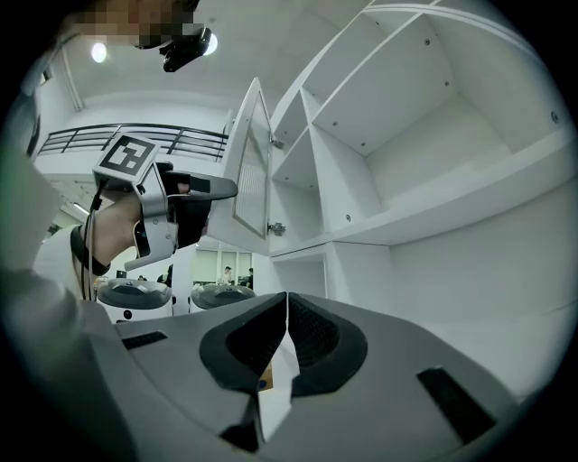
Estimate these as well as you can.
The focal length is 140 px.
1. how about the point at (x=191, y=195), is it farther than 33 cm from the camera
No.
